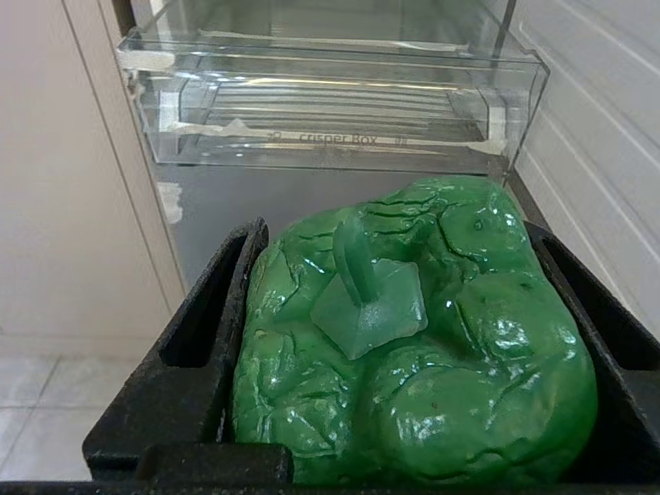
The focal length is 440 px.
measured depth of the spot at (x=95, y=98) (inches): 30
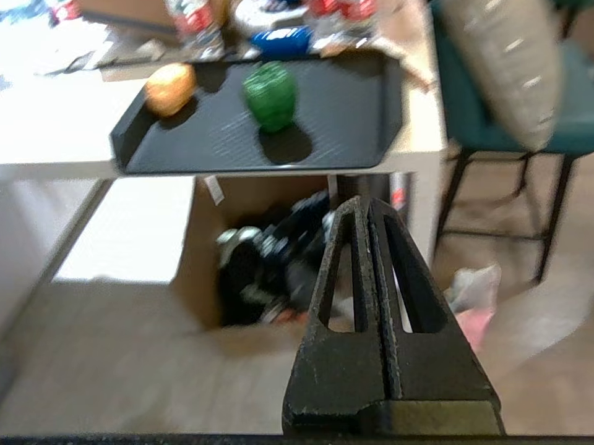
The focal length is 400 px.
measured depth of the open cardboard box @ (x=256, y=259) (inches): 49
